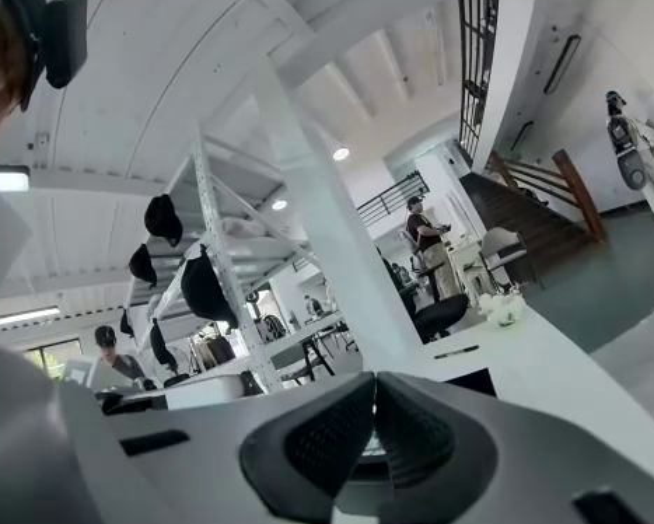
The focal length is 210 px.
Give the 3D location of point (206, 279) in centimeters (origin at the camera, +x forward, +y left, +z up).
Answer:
(59.6, 35.1, -4.7)

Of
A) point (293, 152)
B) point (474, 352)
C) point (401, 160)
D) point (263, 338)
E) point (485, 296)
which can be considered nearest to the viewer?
point (474, 352)

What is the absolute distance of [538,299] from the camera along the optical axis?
137.9cm

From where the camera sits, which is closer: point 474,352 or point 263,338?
point 474,352

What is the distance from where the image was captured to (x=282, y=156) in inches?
43.68

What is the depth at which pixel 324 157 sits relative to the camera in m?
1.092

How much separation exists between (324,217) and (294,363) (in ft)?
4.262

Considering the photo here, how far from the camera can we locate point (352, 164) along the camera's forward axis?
6.192 m

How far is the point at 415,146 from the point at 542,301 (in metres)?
5.819

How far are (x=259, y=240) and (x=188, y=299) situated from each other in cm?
39.2

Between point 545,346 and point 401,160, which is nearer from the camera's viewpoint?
point 545,346

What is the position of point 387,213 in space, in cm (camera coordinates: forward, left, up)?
(622.4, -182.0, 151.8)

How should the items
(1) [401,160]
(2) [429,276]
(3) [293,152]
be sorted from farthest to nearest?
(1) [401,160]
(2) [429,276]
(3) [293,152]

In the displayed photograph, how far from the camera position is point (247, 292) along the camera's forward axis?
4.887 ft

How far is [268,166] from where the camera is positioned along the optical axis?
3.774ft

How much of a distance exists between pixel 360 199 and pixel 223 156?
5823 millimetres

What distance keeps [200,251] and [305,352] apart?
120.3cm

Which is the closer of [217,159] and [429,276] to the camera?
[217,159]

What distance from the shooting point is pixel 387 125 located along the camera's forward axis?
217.09 inches

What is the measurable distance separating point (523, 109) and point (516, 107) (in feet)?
1.054

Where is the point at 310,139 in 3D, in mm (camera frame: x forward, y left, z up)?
(1057, 110, 648)

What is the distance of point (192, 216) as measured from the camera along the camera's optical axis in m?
1.154

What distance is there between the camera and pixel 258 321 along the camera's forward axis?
3.211 m
